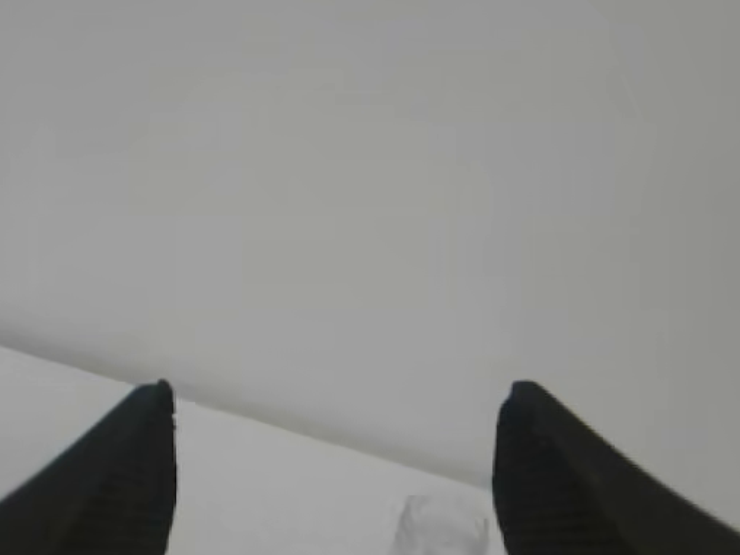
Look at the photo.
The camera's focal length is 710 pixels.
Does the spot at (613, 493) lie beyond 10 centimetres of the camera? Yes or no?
No.
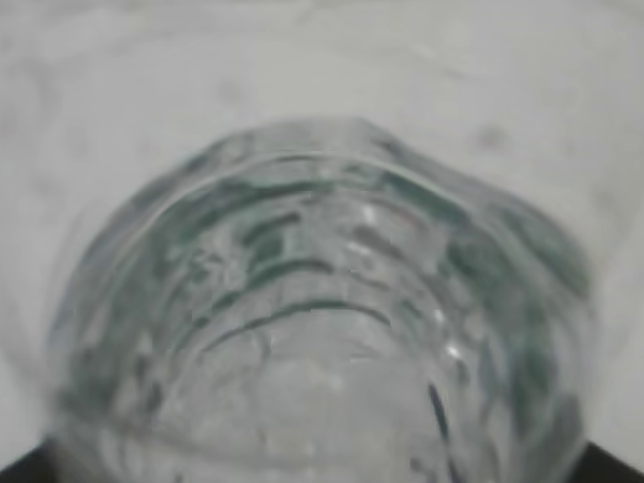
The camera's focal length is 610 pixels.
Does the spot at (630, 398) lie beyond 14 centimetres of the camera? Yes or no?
Yes.
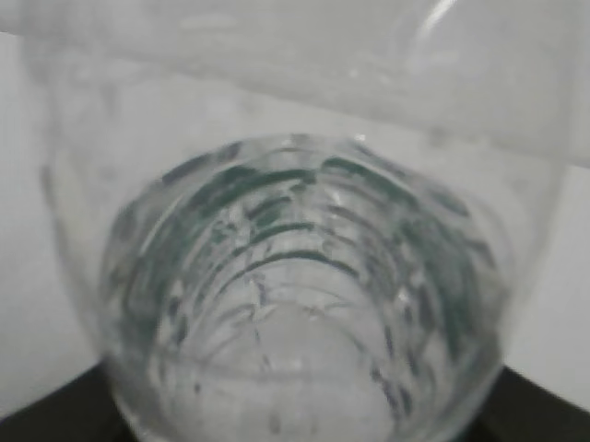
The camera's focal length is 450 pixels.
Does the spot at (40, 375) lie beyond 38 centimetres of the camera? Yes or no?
No.
